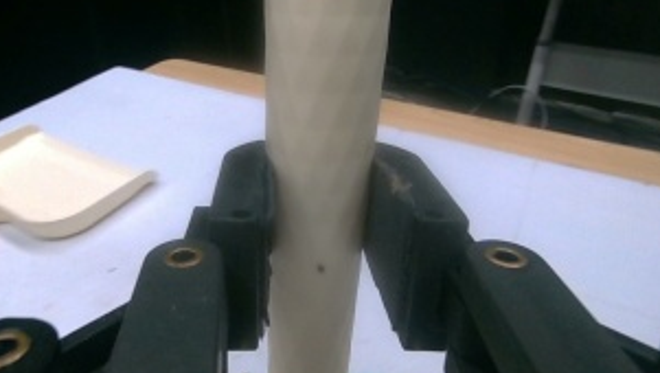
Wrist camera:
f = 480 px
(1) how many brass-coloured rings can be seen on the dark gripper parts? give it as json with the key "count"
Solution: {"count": 3}
(2) Measured from the camera, is the surface at (x=584, y=233) farther than the surface at (x=525, y=73)? (Y/N)
Solution: N
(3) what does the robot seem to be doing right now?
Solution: gripping a pale upright object
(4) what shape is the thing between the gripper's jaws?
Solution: a tall, slightly tapered cylinder
